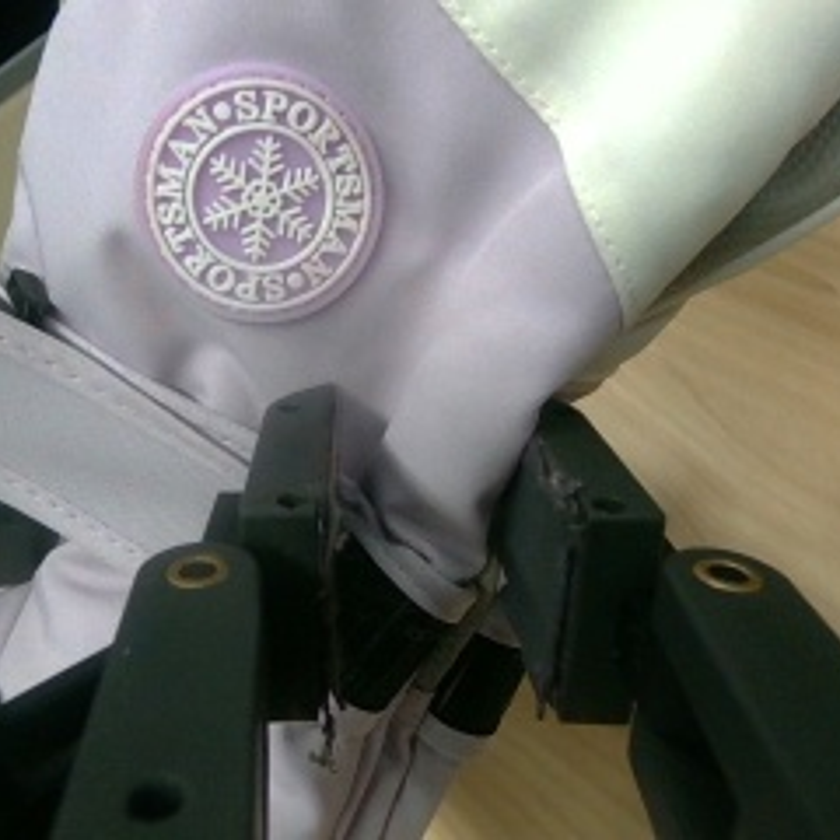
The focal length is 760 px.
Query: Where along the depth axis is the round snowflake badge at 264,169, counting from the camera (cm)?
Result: ~9 centimeters
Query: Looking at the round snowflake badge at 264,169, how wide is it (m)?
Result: ~0.03 meters
